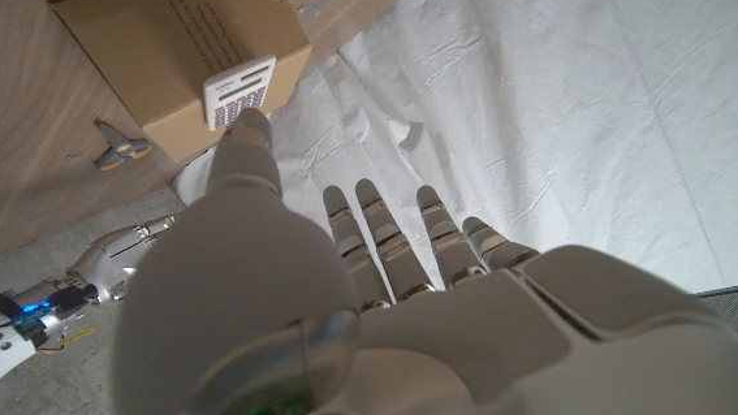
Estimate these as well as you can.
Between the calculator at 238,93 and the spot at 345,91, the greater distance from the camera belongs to the spot at 345,91.
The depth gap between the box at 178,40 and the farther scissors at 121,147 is 209 millimetres.
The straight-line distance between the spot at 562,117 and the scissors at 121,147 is 804 millimetres.
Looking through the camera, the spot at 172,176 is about 879 millimetres away.
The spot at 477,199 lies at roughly 726 millimetres from the camera.
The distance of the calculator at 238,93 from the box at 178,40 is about 50 millimetres.
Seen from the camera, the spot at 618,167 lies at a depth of 629 millimetres.
